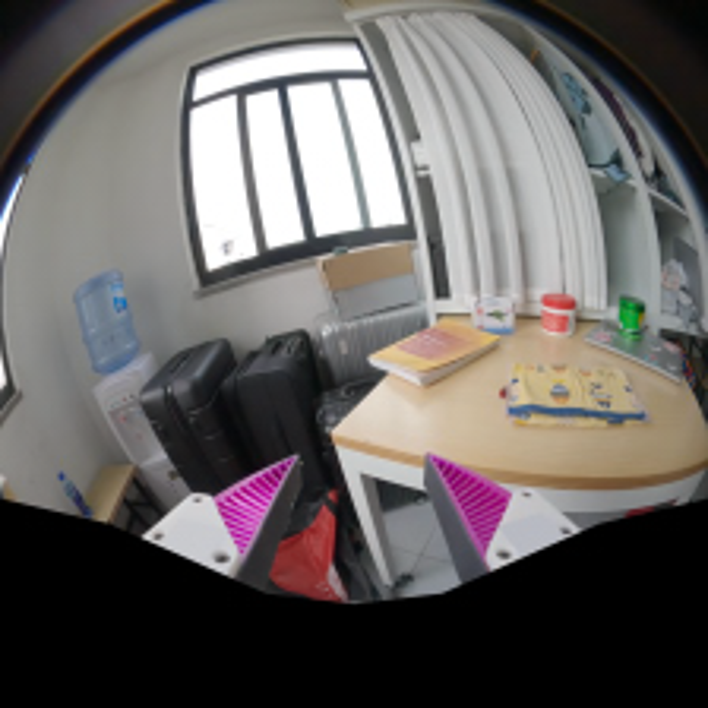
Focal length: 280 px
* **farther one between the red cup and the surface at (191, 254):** The surface at (191, 254).
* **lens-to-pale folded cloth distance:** 32.8cm.
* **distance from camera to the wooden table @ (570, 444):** 24.6cm.
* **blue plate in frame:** Nope.
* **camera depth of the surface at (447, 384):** 45.2cm.
